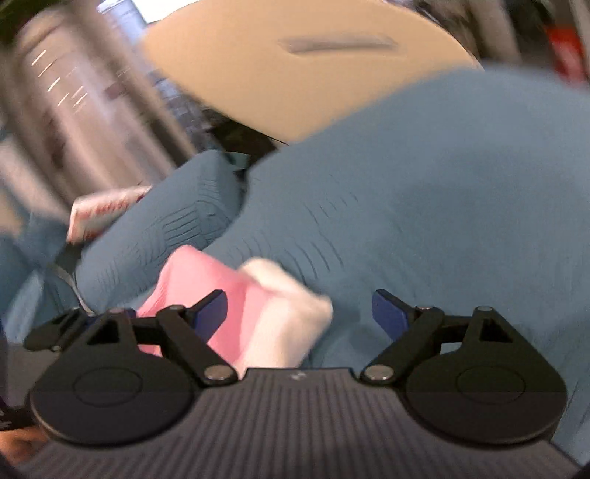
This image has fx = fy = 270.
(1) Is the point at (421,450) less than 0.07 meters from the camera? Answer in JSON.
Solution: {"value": true}
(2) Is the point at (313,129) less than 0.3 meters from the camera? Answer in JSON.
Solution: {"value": false}
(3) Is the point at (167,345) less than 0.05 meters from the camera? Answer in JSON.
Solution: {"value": false}
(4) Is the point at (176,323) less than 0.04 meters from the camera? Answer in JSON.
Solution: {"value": false}
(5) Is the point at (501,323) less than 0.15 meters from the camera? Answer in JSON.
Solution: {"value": true}
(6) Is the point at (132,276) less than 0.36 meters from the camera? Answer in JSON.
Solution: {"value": false}
